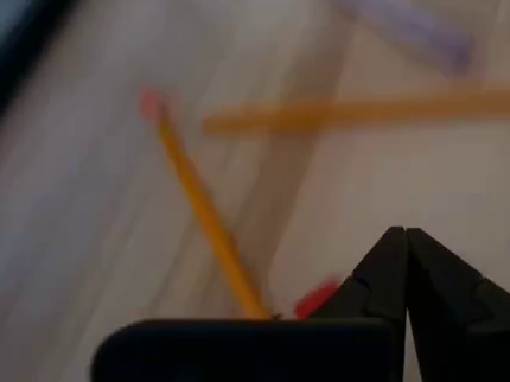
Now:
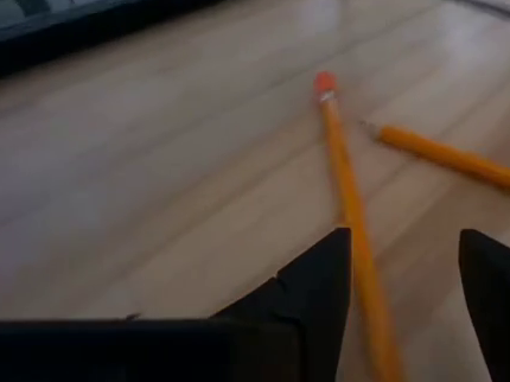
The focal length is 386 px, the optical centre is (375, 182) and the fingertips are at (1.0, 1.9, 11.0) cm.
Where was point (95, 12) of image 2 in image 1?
out of view
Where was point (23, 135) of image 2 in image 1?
out of view
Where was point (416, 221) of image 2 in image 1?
[251, 188]
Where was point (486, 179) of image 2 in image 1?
[290, 125]
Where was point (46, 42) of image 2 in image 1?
out of view
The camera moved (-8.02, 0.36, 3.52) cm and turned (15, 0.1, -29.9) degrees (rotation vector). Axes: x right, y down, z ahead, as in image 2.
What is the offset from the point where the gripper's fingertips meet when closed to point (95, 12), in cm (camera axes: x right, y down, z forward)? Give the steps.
Match in image 1: out of view, so can't triangulate
Estimated depth ≈ 23.2 cm
Right of the camera ≈ -17.1 cm
Down from the camera ≈ -10.4 cm
Offset = (right, down, depth) − fingertips = (-17.1, -10.4, 23.2) − (1.0, 1.9, 11.0) = (-18.1, -12.3, 12.2) cm
Would closing now pinch that exact spot? no
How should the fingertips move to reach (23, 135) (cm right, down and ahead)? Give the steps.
Match in image 1: out of view, so can't triangulate
Estimated depth ≈ 17.6 cm
Right of the camera ≈ -16.3 cm
Down from the camera ≈ -2.2 cm
Offset = (right, down, depth) − fingertips = (-16.3, -2.2, 17.6) − (1.0, 1.9, 11.0) = (-17.3, -4.1, 6.6) cm
Would closing now pinch that exact spot? no
